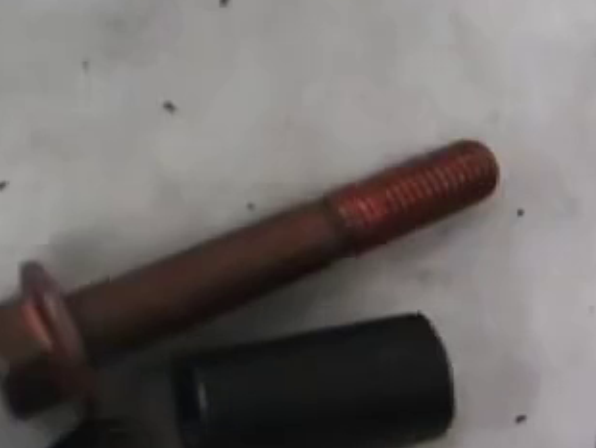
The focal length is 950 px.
How far into the scene is point column 475, row 191, counting from the camera in metres?

Estimated at 0.139 meters.

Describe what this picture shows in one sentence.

A reddish-brown flanged bolt with a threaded end lies next to a black cylinder on a pale, speckled surface.

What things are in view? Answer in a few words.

A bolt, a black cylinder, small dark specks, a pale surface

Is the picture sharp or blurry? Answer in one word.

Blurry

Determine whether point column 448, row 277 or the sleeve @ column 312, row 397 is closer to the camera.

Closer: the sleeve @ column 312, row 397

